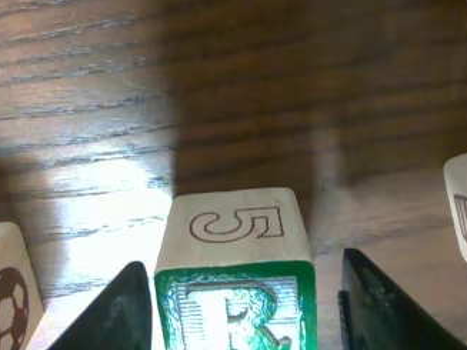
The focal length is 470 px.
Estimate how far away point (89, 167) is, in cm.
11.2
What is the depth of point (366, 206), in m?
0.115
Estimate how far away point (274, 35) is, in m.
0.102
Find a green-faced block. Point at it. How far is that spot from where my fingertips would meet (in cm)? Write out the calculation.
Where the fingertips would meet: pixel (231, 296), depth: about 9.5 cm
Green-faced block: pixel (234, 277), depth: about 8.6 cm
Forward = object depth - fingertip depth = 8.6 - 9.5 = -0.9 cm
Right of the fingertips: about 0.1 cm
Down from the fingertips: about -0.7 cm
Straight-line distance = sqrt(forward^2 + right^2 + down^2) = sqrt((-0.9)^2 + 0.1^2 + (-0.7)^2) = 1.1 cm
